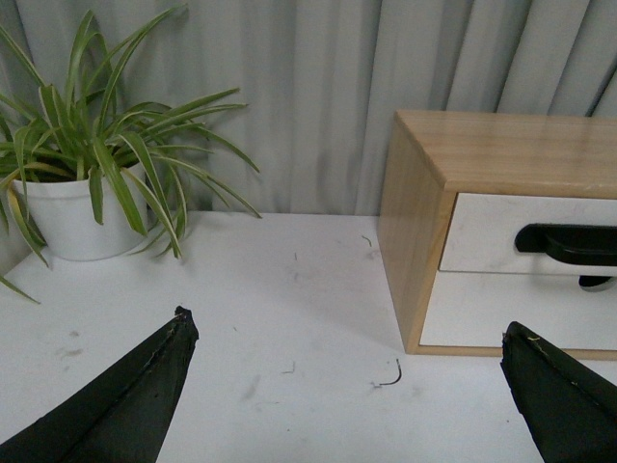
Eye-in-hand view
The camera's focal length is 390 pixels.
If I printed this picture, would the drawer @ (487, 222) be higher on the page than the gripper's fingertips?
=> yes
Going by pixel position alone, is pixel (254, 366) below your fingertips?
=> yes
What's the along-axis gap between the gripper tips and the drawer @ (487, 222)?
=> ~8.6 inches
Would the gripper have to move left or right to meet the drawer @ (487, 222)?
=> right
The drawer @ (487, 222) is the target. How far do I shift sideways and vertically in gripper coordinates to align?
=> 5.8 inches to the right and 3.4 inches down
